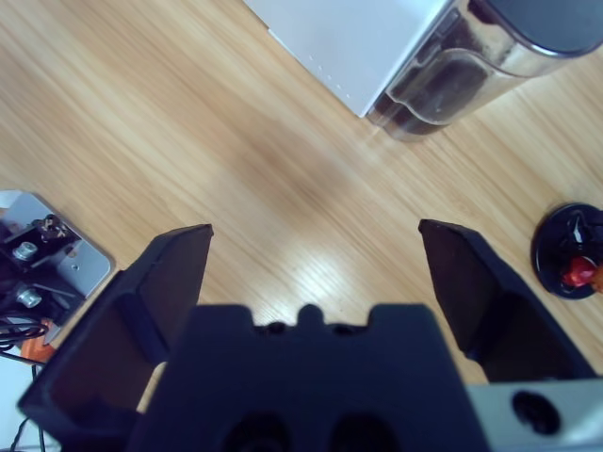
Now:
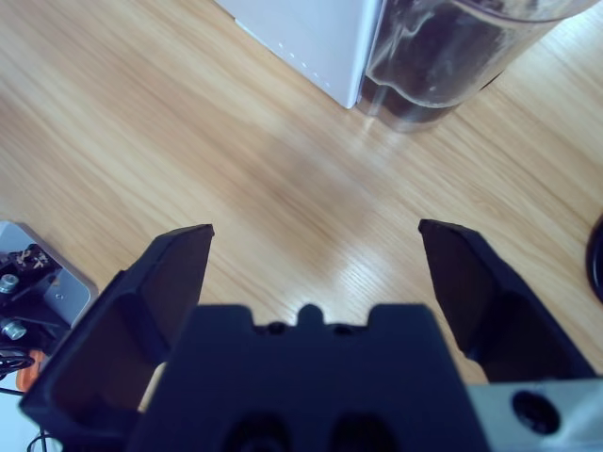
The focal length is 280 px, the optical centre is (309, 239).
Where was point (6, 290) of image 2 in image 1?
[24, 257]
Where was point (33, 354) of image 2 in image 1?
[44, 323]
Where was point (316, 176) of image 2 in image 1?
[328, 171]
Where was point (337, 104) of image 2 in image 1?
[351, 112]
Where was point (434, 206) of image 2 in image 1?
[422, 203]
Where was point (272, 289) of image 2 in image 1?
[285, 267]
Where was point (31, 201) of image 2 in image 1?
[48, 173]
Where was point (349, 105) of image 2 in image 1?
[361, 115]
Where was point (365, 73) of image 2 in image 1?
[385, 92]
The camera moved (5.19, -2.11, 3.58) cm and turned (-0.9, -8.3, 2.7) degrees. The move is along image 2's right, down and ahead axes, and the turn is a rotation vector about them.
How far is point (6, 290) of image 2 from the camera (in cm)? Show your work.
Same point in image 1: (24, 257)
Lens distortion: too large to triangulate
Depth by eye ≈ 22.4 cm
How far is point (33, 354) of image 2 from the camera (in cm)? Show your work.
Same point in image 1: (44, 323)
Lens distortion: too large to triangulate
Depth by eye ≈ 24.3 cm
